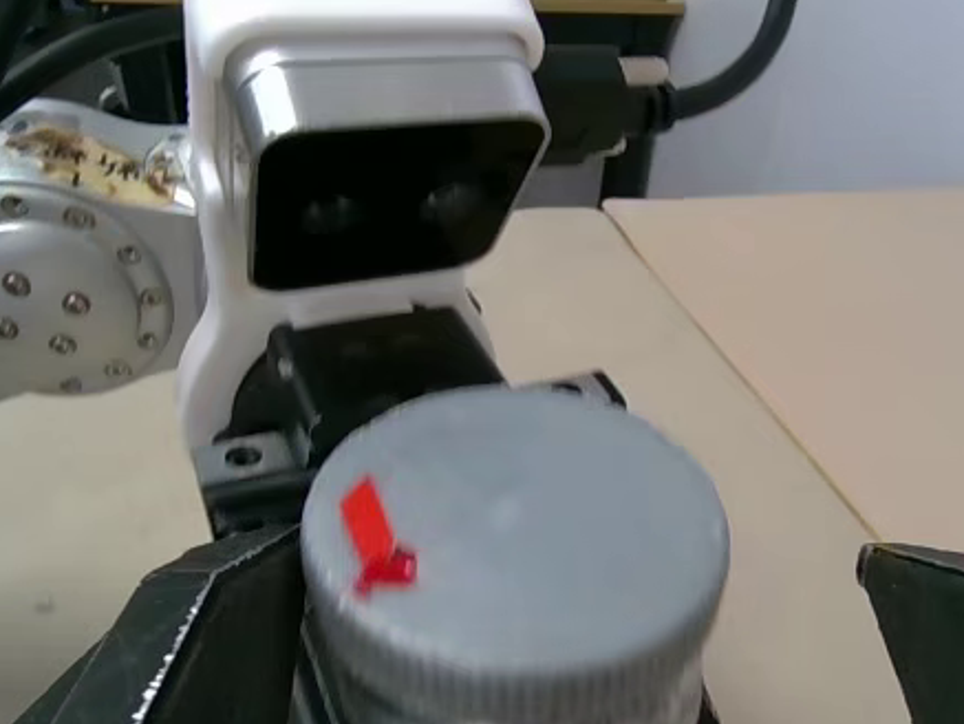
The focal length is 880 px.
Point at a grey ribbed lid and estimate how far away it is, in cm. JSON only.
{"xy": [565, 535], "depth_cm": 9.2}
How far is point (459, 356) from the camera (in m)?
0.146
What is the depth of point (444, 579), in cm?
8.7
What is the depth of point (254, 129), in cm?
10.2
